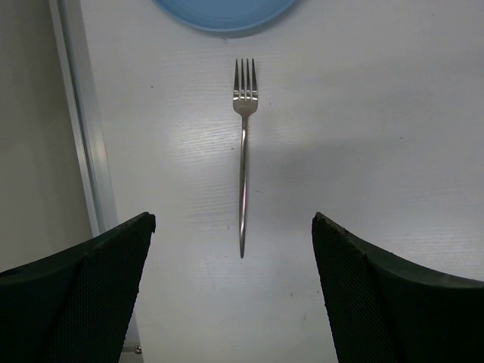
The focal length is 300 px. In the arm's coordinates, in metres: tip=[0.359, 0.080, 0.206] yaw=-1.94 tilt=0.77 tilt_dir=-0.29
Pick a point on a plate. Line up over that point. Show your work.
Plate: at (212, 15)
Spot straight below the gripper: (250, 179)
Error right in the image ≈ -0.040 m
Error up in the image ≈ 0.173 m
Image right, in the arm's axes = (cos(yaw), sin(yaw)) = (cos(-1.94), sin(-1.94)) = (-0.361, -0.933)
Image up, in the arm's axes = (-sin(yaw), cos(yaw)) = (0.933, -0.361)
Move = error right · image right + error up · image up = -0.040 · (-0.361, -0.933) + 0.173 · (0.933, -0.361) = (0.176, -0.025) m
New position = tip + move = (0.359, 0.080) + (0.176, -0.025) = (0.535, 0.055) m
Length of the move = √(0.176² + (-0.025)²) = 0.178 m
Lined up to begin with (within 0.02 m)? 0.178 ≥ 0.02, so no
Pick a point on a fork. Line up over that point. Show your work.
Fork: at (246, 94)
Spot straight below the gripper: (250, 179)
Error right in the image ≈ -0.005 m
Error up in the image ≈ 0.093 m
Image right, in the arm's axes = (cos(yaw), sin(yaw)) = (cos(-1.94), sin(-1.94)) = (-0.361, -0.933)
Image up, in the arm's axes = (-sin(yaw), cos(yaw)) = (0.933, -0.361)
Move = error right · image right + error up · image up = -0.005 · (-0.361, -0.933) + 0.093 · (0.933, -0.361) = (0.089, -0.029) m
New position = tip + move = (0.359, 0.080) + (0.089, -0.029) = (0.448, 0.051) m
Length of the move = √(0.089² + (-0.029)²) = 0.094 m
Lined up to begin with (within 0.02 m)? 0.094 ≥ 0.02, so no
